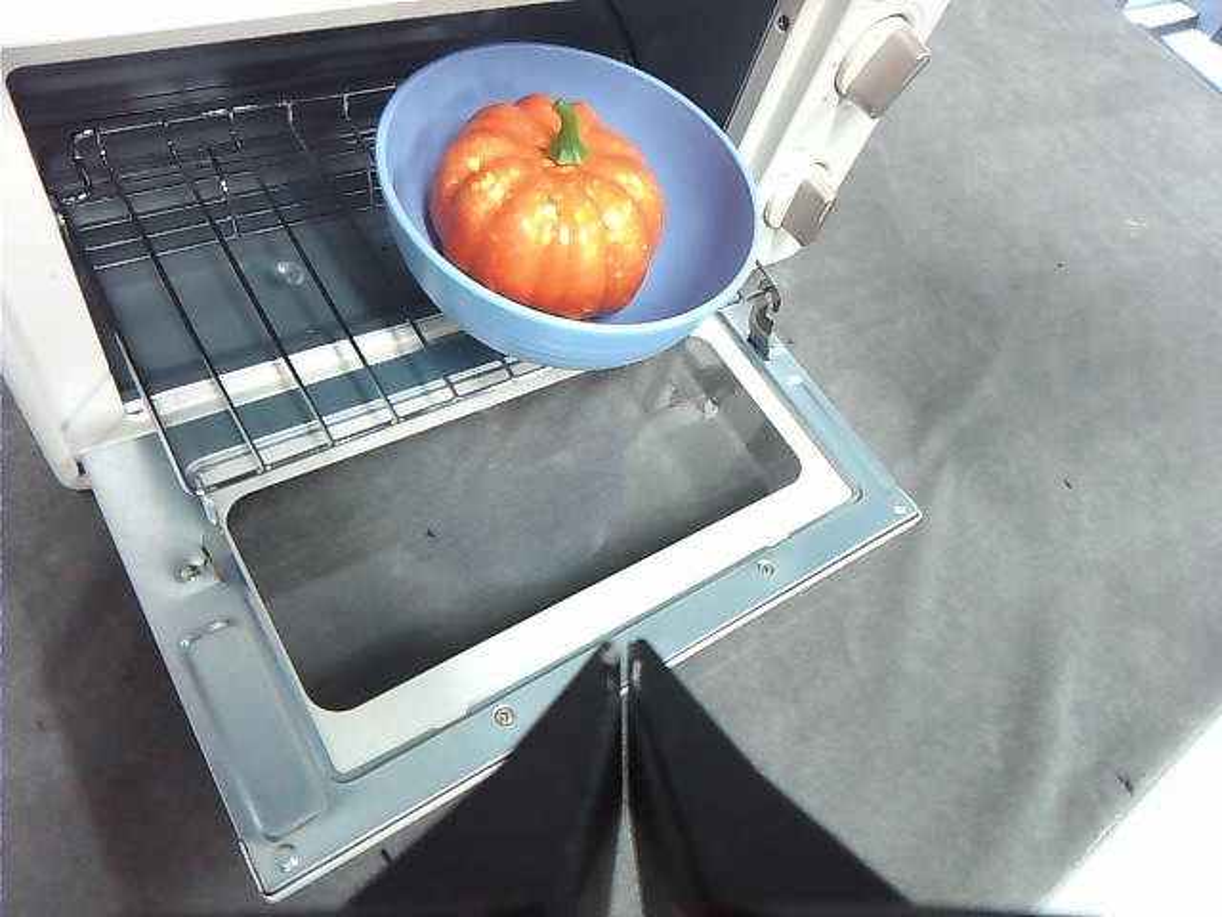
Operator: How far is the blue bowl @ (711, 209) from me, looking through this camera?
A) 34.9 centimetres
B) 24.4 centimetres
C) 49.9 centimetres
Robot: A)
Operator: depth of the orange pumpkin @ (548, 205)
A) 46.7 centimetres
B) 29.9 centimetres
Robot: B)
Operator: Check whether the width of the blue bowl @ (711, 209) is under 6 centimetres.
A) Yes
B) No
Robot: B)
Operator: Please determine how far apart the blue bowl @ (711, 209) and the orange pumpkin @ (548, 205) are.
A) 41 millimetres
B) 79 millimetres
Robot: B)
